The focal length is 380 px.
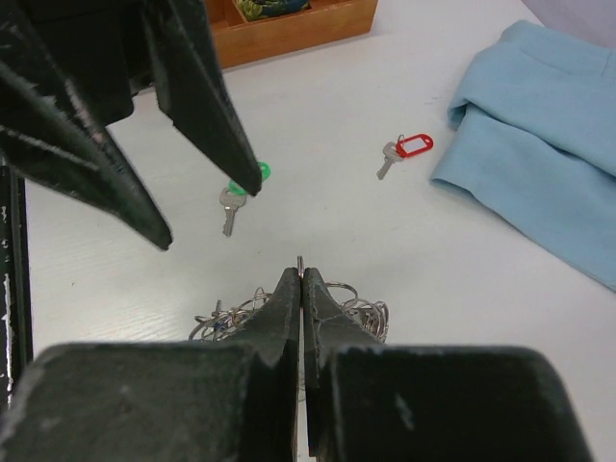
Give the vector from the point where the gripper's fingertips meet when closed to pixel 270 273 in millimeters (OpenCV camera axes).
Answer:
(-31, 20, 185)

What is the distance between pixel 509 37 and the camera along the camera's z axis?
464 mm

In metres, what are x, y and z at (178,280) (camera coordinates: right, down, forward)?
(-0.112, 0.042, 0.324)

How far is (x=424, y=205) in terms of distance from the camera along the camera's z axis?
15.12 inches

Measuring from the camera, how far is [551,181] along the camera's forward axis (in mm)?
365

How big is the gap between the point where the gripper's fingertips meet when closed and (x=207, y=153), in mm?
73

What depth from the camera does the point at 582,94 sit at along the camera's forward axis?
1.366 ft

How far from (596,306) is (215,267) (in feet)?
1.171

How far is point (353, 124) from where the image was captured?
0.424m

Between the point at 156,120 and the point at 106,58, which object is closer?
the point at 106,58

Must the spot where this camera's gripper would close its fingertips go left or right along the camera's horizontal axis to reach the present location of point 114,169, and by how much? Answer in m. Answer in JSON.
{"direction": "left", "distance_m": 0.063}

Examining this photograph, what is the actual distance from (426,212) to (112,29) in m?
0.311

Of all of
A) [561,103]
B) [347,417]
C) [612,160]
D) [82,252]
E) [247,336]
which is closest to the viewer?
[347,417]

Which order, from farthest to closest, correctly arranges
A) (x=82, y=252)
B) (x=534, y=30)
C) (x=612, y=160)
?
(x=534, y=30) > (x=612, y=160) > (x=82, y=252)

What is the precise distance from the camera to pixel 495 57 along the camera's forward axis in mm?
436

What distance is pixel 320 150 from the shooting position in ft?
1.323

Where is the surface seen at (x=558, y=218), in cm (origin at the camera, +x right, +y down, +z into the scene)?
(24.9, -1.3, 36.9)

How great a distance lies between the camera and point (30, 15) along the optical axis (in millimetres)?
131

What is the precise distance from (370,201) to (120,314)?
249mm

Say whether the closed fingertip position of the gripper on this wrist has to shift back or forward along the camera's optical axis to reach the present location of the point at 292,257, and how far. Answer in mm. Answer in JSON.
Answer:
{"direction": "forward", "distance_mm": 194}

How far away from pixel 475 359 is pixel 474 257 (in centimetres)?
36.1

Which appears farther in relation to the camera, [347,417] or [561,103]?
[561,103]

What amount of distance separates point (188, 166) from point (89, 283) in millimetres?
141

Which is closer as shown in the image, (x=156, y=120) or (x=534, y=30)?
(x=156, y=120)

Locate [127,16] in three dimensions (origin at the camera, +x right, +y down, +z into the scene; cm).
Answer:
(-7.6, -9.1, 15.7)

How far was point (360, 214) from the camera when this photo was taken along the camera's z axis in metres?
0.372

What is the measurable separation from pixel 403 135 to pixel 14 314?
40.6 cm
